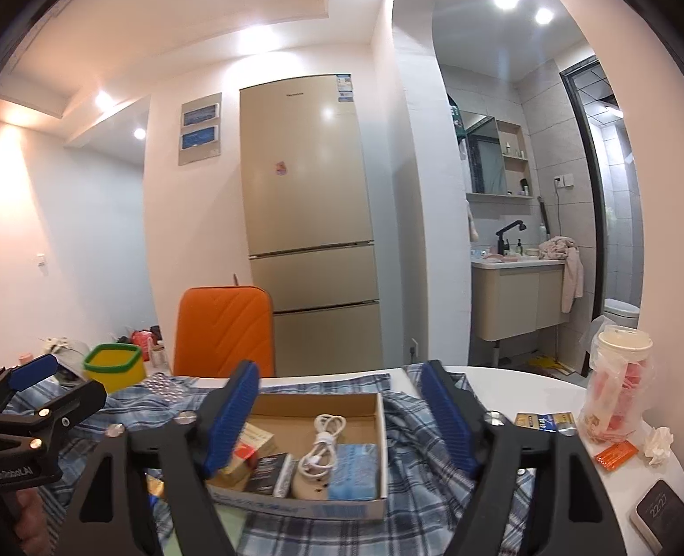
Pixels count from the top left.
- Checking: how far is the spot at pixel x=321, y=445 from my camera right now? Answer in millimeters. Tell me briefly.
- Close to 271 millimeters.
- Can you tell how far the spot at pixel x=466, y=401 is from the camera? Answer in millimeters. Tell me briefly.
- Close to 78 millimeters.
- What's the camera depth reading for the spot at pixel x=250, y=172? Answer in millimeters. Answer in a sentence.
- The spot at pixel x=250, y=172 sits about 1038 millimeters away.
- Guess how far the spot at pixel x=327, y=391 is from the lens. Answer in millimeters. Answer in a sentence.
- The spot at pixel x=327, y=391 sits about 440 millimeters away.
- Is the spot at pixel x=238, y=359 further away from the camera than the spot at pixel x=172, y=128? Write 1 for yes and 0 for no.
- 0
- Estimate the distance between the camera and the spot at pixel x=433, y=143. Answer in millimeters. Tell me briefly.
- Somewhere near 1136 millimeters.
